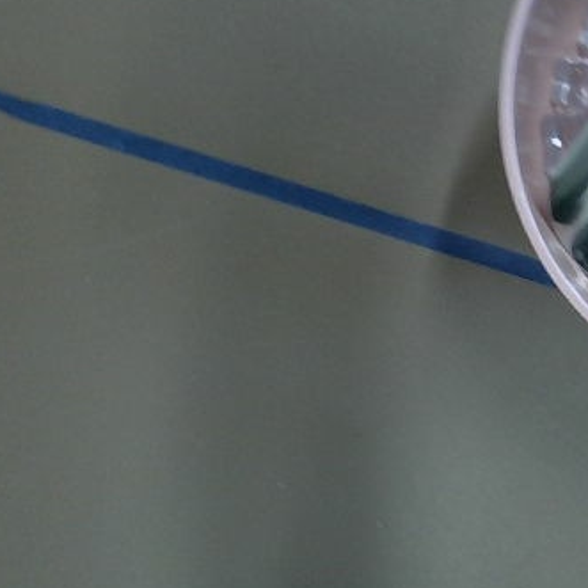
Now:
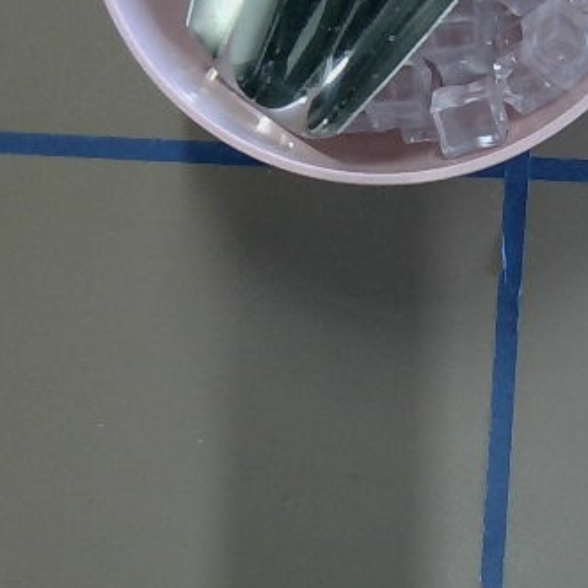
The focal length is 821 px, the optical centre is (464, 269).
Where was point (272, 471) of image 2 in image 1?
[448, 573]
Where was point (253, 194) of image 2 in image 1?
[497, 301]
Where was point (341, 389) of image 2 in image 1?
[536, 511]
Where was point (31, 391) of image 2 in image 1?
[221, 439]
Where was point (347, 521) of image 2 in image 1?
out of view
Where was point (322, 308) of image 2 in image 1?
[537, 428]
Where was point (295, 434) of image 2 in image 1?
[480, 542]
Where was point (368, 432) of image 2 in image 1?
[551, 557]
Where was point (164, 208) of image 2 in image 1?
[404, 292]
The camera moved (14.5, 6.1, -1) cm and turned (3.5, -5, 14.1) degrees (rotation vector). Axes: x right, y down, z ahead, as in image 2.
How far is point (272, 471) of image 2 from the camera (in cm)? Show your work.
Match in image 1: (448, 573)
Lens distortion: small
With the camera's turn undone = (448, 573) rotated by (-3.5, 5, -14.1) degrees = (603, 619)
Disparity in x = 603 − 272 = 331 px
Pixels from centre = 603 − 464 = 139 px
Depth = (focal length × move right − pixels from centre × move ahead) ÷ disparity = (821 × 14.5 − 139 × (-1)) ÷ 331 = (11904.5 − (-139)) ÷ 331 = 12043.5 ÷ 331 = 36.4 cm
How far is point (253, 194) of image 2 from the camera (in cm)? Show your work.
Match in image 1: (497, 301)
Lens distortion: small
With the camera's turn undone = (497, 301) rotated by (-3.5, 5, -14.1) degrees = (582, 333)
Disparity in x = 582 − 253 = 329 px
Pixels from centre = 582 − 464 = 118 px
Depth = (focal length × move right − pixels from centre × move ahead) ÷ disparity = (821 × 14.5 − 118 × (-1)) ÷ 329 = (11904.5 − (-118)) ÷ 329 = 12022.5 ÷ 329 = 36.5 cm
